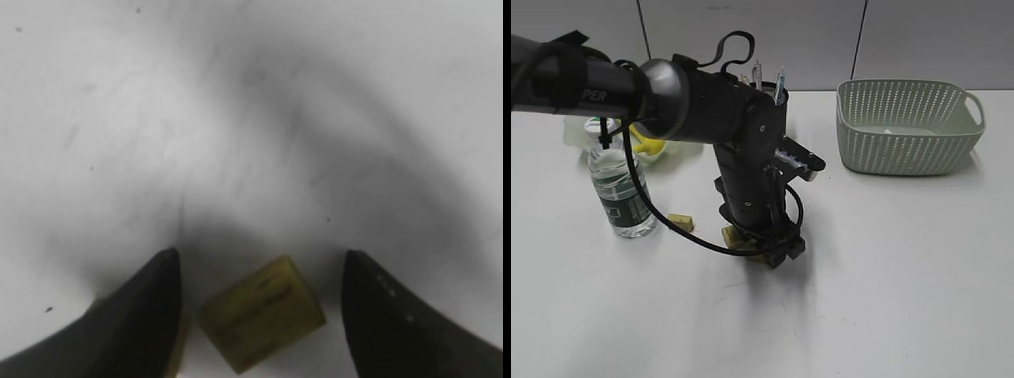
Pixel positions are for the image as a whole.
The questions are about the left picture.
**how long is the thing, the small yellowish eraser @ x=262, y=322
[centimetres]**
Approx. 3.4 centimetres

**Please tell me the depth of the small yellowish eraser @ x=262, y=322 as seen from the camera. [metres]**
Approx. 0.116 metres

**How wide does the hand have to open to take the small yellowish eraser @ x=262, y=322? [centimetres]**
Approx. 2.4 centimetres

